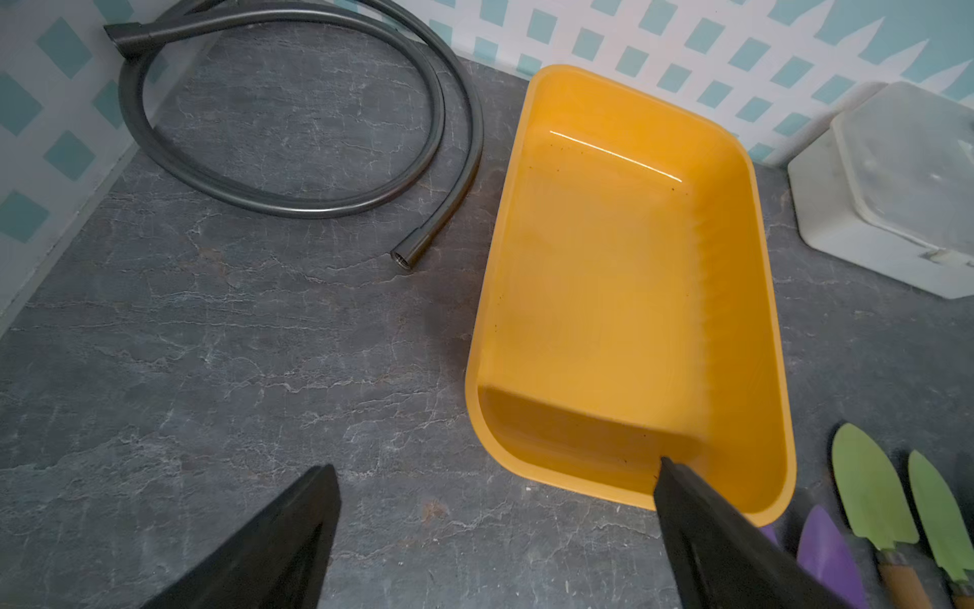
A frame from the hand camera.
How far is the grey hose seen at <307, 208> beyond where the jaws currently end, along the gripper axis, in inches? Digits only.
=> 8.7
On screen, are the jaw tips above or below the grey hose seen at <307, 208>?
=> below
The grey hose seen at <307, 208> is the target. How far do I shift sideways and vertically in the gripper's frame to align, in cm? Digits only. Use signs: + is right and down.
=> (-15.4, -2.0)
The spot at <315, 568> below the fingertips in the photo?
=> yes
